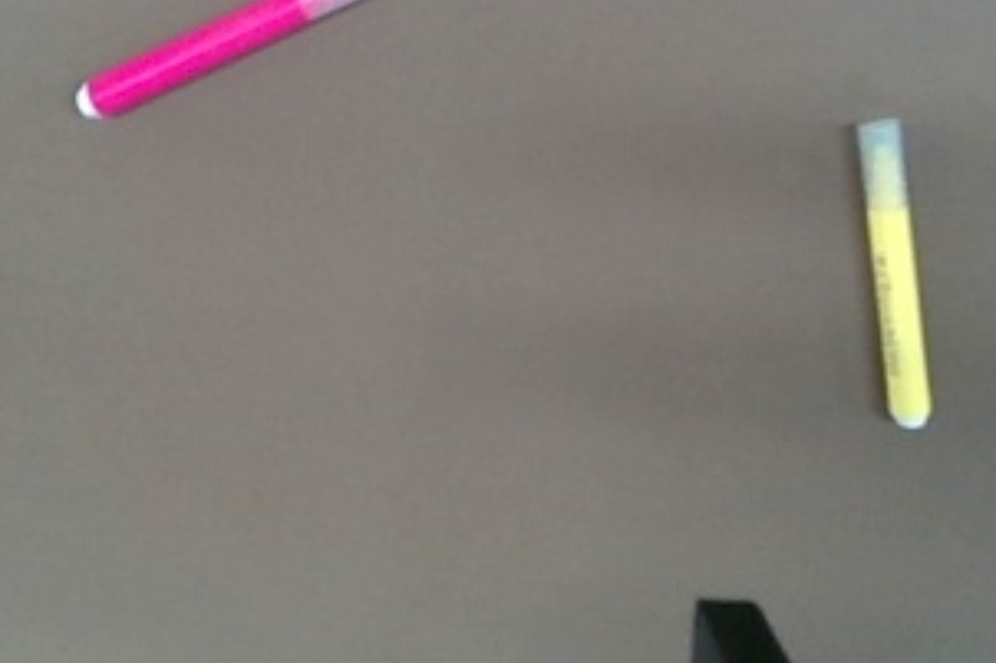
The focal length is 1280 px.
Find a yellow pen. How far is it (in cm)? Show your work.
Location: (892, 258)
Edges: (877, 120), (911, 428)
Size in the image = √((911 - 877)² + (428 - 120)²) = 310 px
Actual size ≈ 13.3 cm
Depth = focal length · actual size / size in the image = 1280 · 13.3 / 310 = 54.9 cm
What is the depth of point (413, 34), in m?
0.501
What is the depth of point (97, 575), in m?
0.560
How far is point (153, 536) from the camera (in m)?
0.555
